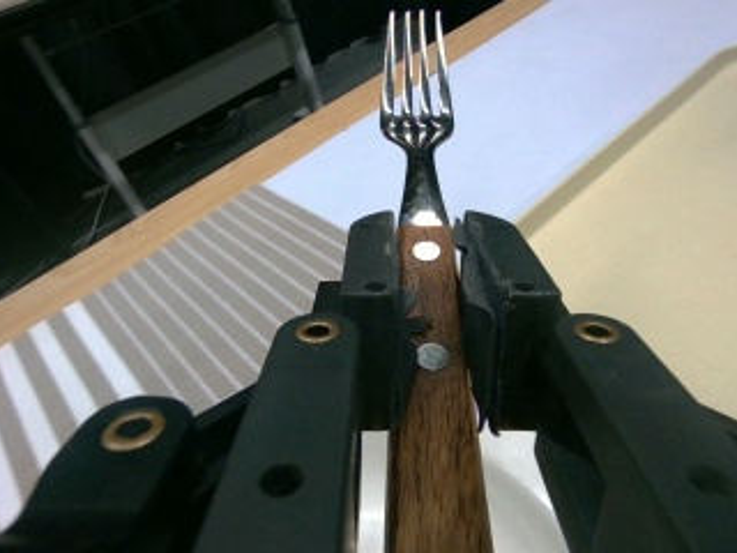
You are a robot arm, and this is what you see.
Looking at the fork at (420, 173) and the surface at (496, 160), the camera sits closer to the fork at (420, 173).
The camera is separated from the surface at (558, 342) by 0.073 metres.
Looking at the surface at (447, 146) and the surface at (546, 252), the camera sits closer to the surface at (546, 252).
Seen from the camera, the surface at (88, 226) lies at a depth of 1.707 metres.
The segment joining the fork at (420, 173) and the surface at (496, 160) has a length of 0.233 metres.
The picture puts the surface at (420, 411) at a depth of 0.085 metres.
